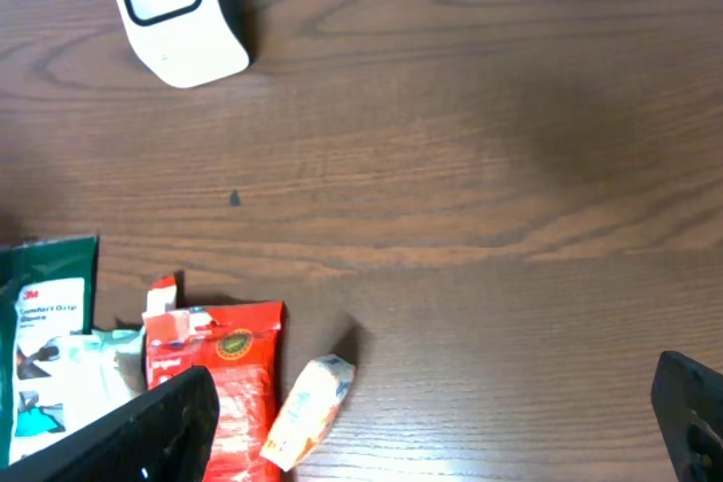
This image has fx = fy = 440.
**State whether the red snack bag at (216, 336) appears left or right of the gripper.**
Should be left.

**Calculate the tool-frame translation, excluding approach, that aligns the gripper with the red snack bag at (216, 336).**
Go 17.2 centimeters to the left and 14.8 centimeters down.

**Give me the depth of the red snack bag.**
I'd estimate 35.4 centimeters.

